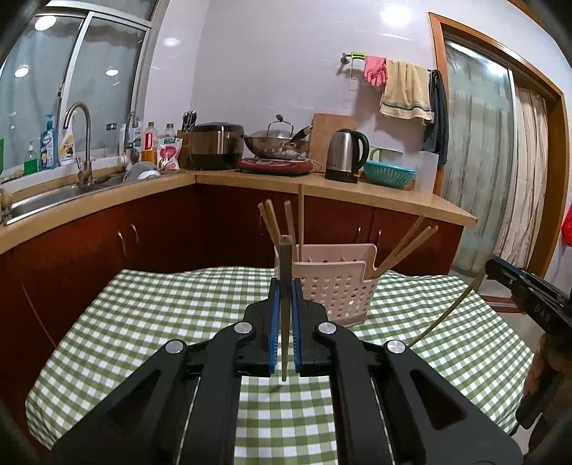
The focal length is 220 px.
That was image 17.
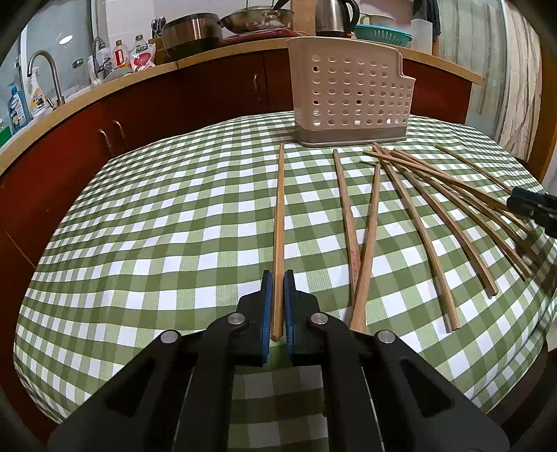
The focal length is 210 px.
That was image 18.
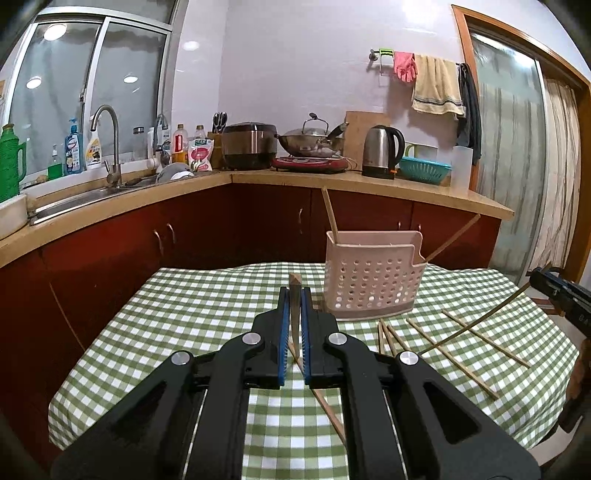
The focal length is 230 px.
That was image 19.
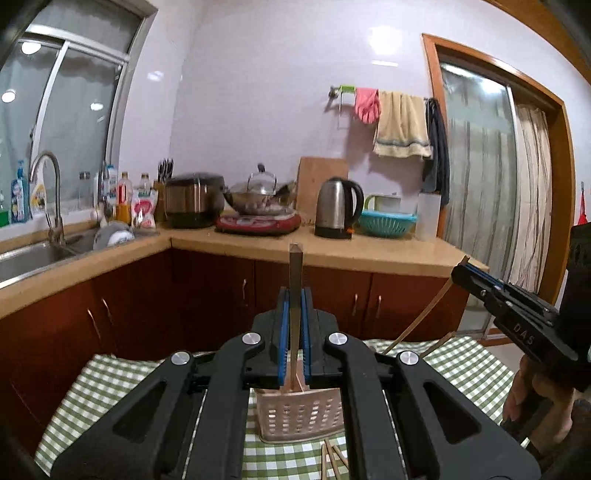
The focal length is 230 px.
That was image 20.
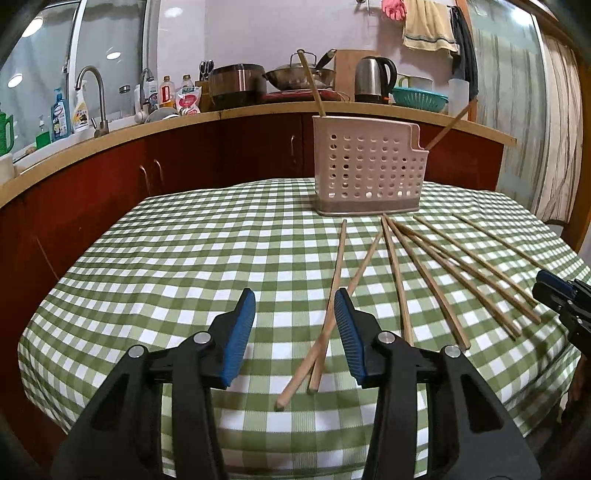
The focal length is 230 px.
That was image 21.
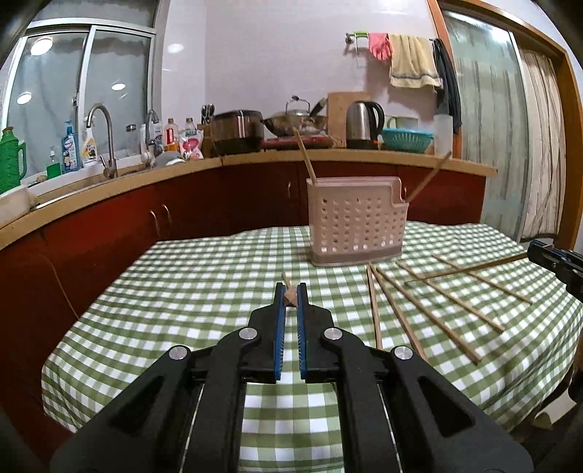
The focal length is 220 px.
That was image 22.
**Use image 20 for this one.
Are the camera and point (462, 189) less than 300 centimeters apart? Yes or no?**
Yes

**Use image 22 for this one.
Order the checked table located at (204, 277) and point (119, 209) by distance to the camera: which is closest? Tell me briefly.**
Looks like the checked table located at (204, 277).

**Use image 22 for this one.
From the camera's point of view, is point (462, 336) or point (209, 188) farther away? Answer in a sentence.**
Point (209, 188) sits farther back.

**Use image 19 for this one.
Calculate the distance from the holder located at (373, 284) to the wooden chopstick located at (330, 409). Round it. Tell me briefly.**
Close to 21 centimeters.

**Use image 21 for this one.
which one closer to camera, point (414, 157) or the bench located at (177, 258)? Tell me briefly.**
Closer: the bench located at (177, 258)

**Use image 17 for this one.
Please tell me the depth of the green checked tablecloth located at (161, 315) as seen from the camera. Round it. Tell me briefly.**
Around 36 centimeters.

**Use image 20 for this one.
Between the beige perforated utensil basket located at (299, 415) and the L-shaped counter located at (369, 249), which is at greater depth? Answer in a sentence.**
It would be the L-shaped counter.

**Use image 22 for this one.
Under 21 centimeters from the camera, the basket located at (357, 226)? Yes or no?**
No

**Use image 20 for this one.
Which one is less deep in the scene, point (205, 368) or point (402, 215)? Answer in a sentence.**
Point (205, 368) is nearer.

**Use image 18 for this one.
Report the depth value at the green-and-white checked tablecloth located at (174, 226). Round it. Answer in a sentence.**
The depth is 18 centimeters.

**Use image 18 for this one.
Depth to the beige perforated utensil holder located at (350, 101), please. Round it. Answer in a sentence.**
That's 23 centimeters.

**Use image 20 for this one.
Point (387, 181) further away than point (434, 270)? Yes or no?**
Yes

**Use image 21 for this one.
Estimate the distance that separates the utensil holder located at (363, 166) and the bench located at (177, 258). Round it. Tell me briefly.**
Around 28 centimeters.

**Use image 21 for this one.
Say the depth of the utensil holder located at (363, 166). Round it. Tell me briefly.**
Depth: 30 centimeters.

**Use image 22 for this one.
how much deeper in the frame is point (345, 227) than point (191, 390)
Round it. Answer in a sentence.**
It's 31 centimeters farther away.

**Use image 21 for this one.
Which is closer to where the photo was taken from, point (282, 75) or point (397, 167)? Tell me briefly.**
Point (397, 167), it seems.

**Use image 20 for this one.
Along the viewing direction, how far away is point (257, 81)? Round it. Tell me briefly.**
About 113 centimeters from the camera.

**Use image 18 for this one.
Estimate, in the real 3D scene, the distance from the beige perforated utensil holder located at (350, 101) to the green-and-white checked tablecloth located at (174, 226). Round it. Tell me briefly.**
24 centimeters

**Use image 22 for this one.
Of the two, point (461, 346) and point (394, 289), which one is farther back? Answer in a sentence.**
It would be point (394, 289).

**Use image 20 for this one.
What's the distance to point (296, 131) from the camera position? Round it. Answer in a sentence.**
The camera is 115 centimeters from point (296, 131).

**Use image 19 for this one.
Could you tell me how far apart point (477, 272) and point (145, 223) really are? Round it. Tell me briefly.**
100 centimeters

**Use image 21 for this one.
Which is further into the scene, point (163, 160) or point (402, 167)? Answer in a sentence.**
Point (163, 160) is farther.

